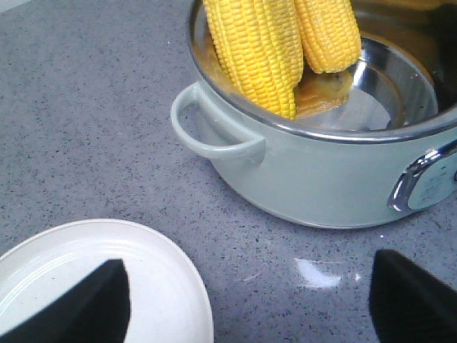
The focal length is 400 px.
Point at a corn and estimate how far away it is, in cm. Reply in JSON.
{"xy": [328, 29], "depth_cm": 34.4}
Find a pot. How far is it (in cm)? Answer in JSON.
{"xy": [367, 163], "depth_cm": 25.6}
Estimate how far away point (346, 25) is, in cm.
34.5
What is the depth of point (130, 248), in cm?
33.4
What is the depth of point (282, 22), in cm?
32.7
